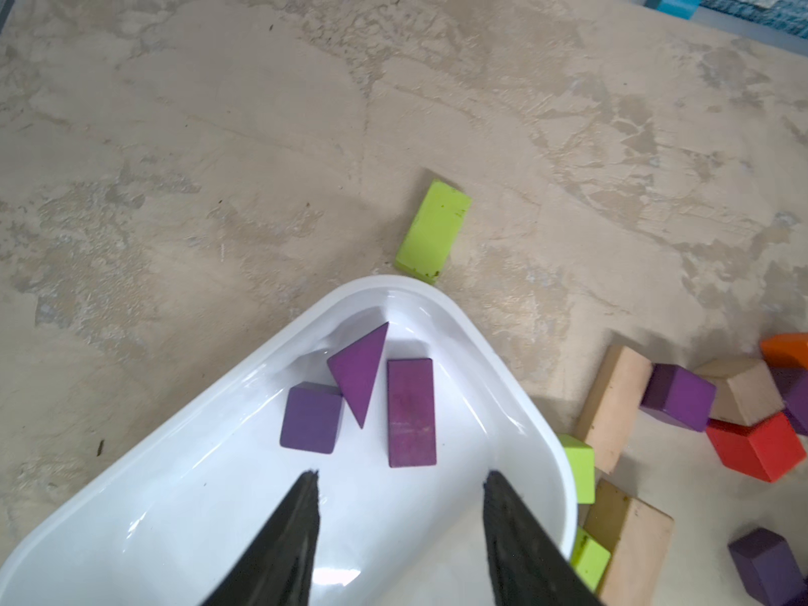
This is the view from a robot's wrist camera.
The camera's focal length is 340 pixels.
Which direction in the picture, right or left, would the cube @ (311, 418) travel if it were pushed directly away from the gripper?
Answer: Left.
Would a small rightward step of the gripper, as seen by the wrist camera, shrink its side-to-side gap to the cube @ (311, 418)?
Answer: No.
